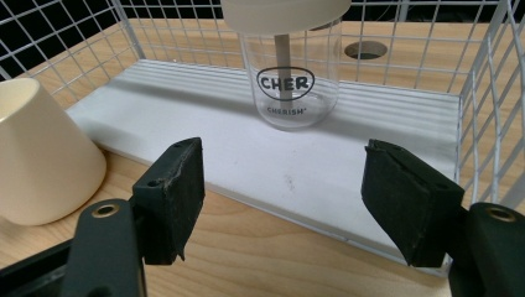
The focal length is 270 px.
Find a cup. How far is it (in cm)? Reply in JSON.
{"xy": [51, 159], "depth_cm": 19.5}
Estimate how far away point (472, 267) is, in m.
0.063
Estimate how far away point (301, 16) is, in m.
0.148
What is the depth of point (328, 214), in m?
0.164
